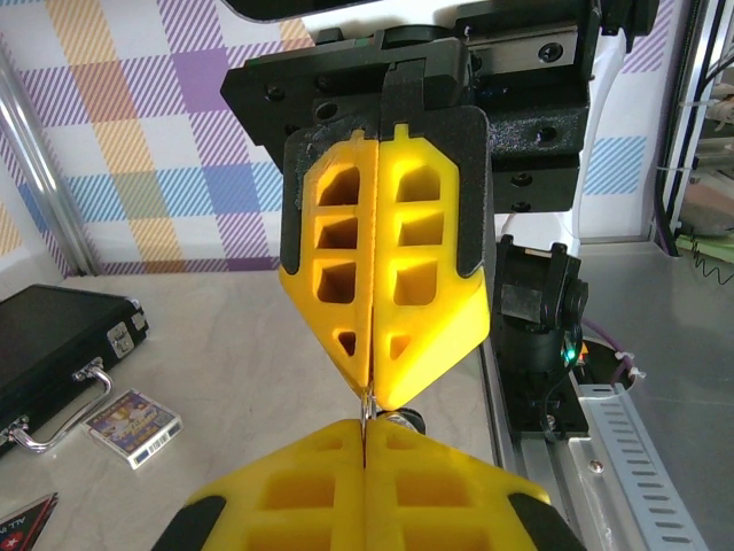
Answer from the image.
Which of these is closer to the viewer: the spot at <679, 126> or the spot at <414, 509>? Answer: The spot at <414, 509>.
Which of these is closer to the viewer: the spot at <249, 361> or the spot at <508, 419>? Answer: The spot at <508, 419>.
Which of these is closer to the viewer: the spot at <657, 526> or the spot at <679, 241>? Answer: The spot at <657, 526>.
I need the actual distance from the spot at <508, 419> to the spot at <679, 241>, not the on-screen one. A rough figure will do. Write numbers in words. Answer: Forty-five centimetres.
